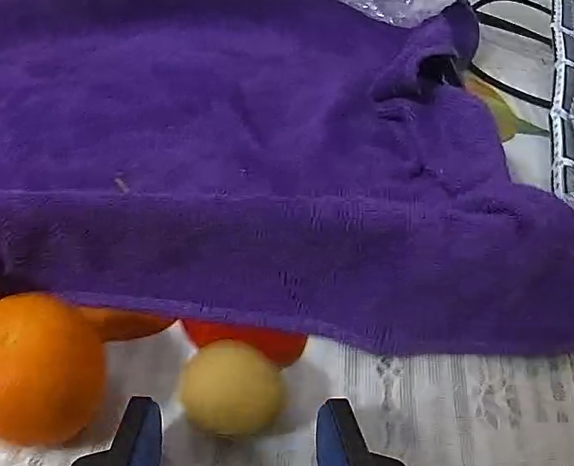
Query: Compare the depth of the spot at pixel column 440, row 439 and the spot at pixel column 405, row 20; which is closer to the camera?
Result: The spot at pixel column 440, row 439
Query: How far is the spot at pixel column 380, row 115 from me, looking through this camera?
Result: 215 millimeters
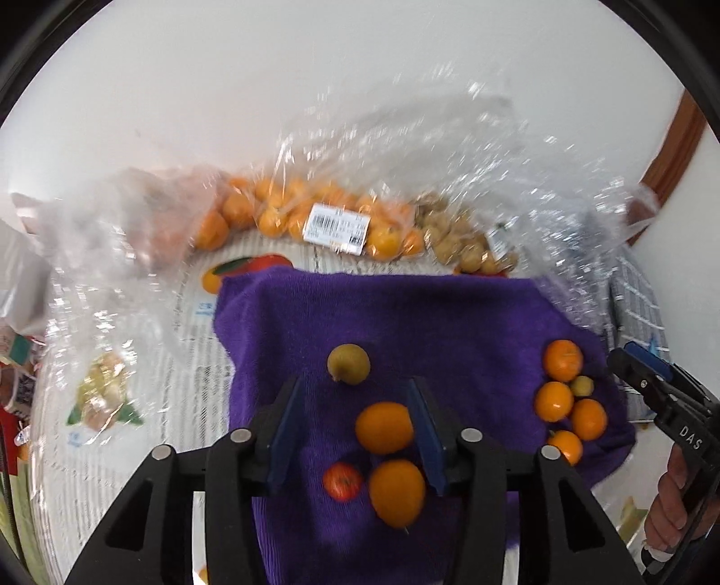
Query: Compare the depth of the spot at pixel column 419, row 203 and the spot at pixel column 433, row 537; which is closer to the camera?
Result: The spot at pixel column 433, row 537
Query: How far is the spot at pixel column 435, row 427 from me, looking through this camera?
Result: 81 millimeters
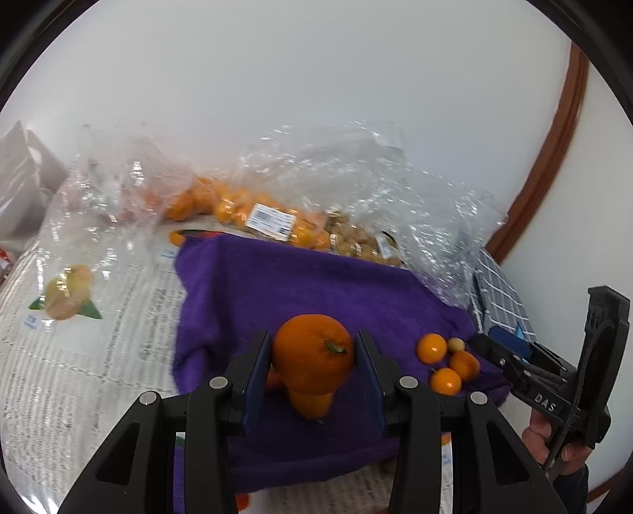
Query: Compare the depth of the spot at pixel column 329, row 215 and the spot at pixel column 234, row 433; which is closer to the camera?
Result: The spot at pixel column 234, row 433
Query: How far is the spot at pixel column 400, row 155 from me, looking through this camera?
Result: 379 millimeters
